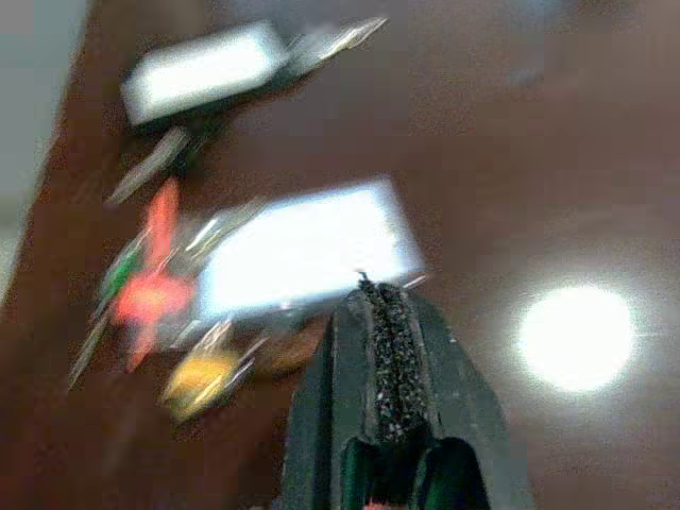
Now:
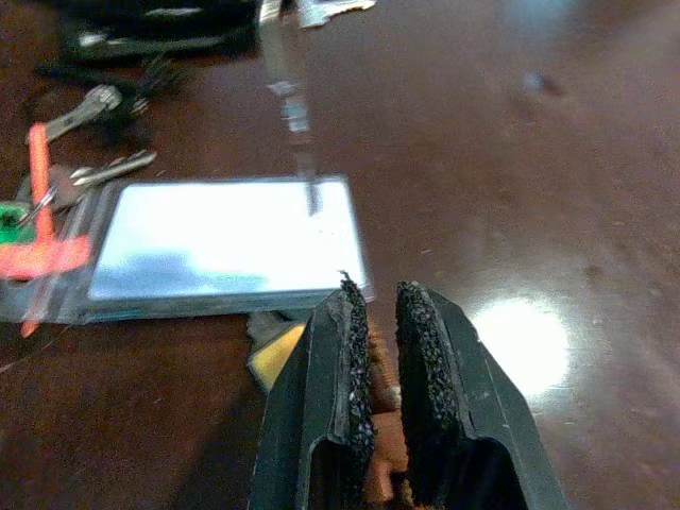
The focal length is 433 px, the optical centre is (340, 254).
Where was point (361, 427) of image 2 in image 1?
on the gripper
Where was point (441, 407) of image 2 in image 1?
on the gripper
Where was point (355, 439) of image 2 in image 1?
on the gripper
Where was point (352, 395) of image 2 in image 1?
on the gripper
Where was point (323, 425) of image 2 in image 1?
on the gripper
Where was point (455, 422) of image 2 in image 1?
on the gripper
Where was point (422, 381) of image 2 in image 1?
on the gripper
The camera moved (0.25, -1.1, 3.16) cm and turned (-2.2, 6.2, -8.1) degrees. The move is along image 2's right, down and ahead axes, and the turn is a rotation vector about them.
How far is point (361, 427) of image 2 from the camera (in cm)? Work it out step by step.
In image 1: it moves with the camera, so can't triangulate
Estimated depth ≈ 7.1 cm
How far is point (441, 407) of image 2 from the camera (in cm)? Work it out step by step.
In image 1: it moves with the camera, so can't triangulate
Estimated depth ≈ 7.1 cm
